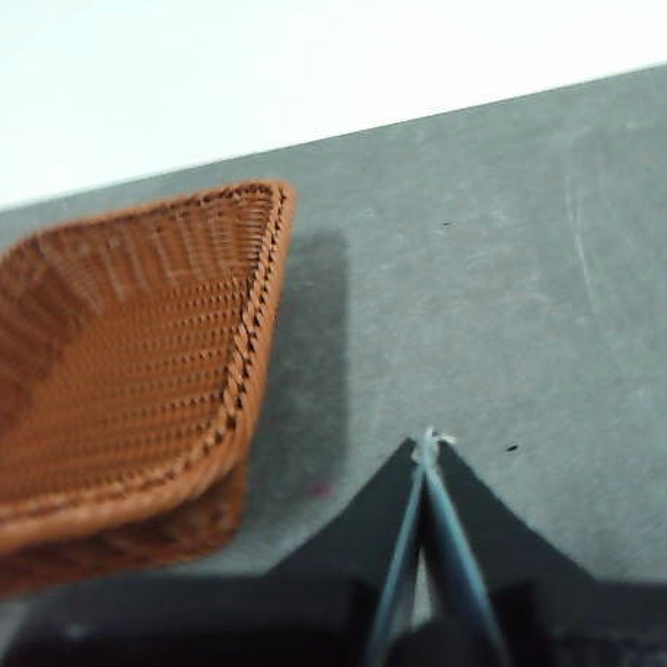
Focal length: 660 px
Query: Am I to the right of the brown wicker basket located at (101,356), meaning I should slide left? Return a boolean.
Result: true
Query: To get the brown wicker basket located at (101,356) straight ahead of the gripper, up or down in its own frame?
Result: down
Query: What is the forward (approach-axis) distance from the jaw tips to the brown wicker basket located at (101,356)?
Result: 25.1 centimeters
